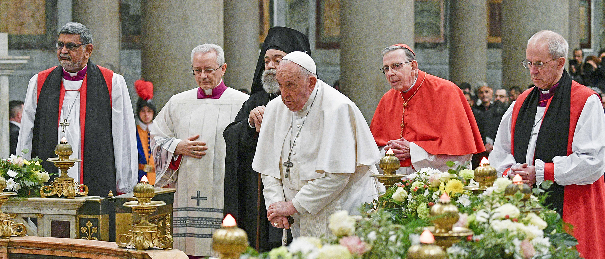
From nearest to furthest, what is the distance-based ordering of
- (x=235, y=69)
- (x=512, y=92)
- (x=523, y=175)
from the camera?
1. (x=523, y=175)
2. (x=512, y=92)
3. (x=235, y=69)

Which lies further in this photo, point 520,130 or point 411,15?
point 411,15

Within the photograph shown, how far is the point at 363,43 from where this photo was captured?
8998 mm

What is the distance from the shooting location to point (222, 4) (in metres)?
8.47

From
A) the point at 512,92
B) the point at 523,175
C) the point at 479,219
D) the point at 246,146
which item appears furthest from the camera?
the point at 512,92

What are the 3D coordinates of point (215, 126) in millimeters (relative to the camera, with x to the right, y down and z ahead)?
(-625, -23, 5487)

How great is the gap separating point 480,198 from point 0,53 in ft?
16.5

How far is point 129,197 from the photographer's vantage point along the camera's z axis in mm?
4300

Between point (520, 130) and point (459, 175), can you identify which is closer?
point (459, 175)

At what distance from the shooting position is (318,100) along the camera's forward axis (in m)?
4.10

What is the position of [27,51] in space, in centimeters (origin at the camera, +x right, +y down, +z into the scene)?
(-547, -156, 1513)

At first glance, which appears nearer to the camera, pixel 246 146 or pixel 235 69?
pixel 246 146

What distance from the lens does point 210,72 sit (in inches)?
212

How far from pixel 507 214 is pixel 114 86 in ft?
11.2

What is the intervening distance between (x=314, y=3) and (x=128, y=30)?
171 inches

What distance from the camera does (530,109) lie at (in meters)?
4.42

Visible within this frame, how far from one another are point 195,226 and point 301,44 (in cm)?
155

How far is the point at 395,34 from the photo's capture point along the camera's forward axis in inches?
347

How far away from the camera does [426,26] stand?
1866 cm

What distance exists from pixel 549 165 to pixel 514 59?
308 inches

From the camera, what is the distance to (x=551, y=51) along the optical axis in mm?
4129

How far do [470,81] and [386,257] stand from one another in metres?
15.1

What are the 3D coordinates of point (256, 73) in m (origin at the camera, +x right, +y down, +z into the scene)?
(-0.31, -0.38, 5.11)
